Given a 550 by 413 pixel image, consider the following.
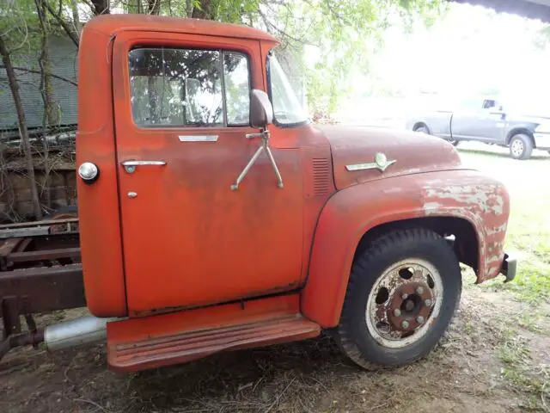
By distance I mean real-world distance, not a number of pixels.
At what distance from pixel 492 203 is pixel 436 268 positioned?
23.5 inches

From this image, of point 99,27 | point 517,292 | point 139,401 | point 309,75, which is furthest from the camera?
point 309,75

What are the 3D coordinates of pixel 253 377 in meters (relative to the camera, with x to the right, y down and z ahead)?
(-0.15, 1.13, 2.91)

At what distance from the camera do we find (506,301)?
155 inches

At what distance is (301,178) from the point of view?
2621mm

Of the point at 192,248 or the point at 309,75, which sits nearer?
the point at 192,248

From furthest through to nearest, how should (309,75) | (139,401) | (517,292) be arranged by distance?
(309,75) > (517,292) > (139,401)

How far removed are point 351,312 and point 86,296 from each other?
1.56 metres

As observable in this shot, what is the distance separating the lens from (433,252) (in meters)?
2.88

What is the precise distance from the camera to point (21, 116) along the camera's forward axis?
5.20m

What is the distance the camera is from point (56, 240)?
3.39 m

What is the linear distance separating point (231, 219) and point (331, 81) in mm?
5703

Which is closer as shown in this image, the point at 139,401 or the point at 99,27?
the point at 99,27

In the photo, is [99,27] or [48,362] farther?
[48,362]

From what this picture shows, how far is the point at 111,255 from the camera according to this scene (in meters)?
2.32

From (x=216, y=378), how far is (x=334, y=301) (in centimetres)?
99

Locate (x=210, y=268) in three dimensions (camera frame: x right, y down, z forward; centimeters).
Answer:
(-37, 36, 250)

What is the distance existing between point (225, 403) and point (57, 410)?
3.31ft

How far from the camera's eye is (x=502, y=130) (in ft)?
39.3

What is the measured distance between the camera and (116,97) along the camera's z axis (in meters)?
2.29

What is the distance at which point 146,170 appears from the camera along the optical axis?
7.52ft

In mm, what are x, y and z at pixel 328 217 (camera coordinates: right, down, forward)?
(323, 65, 2631)

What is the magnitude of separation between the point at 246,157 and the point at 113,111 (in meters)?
0.74
